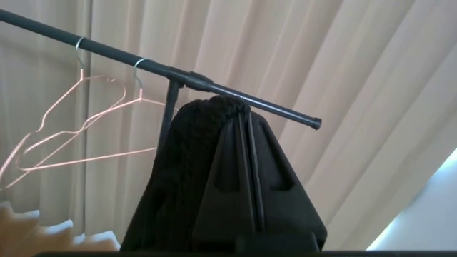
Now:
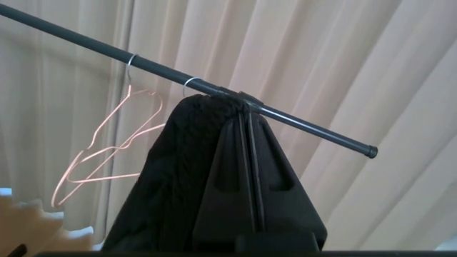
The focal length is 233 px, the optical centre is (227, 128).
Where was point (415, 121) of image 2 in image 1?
[373, 98]
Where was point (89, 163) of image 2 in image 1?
[62, 156]
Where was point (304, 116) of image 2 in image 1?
[270, 97]
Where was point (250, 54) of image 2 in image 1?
[213, 38]
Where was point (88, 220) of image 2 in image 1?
[67, 212]
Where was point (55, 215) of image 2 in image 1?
[29, 214]
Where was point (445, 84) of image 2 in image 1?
[398, 61]
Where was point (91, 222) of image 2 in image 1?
[69, 215]
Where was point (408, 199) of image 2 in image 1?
[371, 173]
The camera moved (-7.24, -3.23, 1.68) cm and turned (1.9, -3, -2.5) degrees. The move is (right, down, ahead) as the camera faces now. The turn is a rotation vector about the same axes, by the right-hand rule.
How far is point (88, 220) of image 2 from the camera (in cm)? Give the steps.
Same point in image 1: (67, 212)
Lens distortion: small
With the camera's turn undone = (67, 212) rotated by (-1.9, 3, 2.5) degrees = (79, 211)
Parallax in x = 79 - 88 = -9 px, too small to triangulate
Estimated depth ≈ 132.5 cm
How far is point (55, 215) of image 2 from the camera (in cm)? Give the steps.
Same point in image 1: (29, 214)
Lens distortion: too large to triangulate
Estimated depth ≈ 134.0 cm
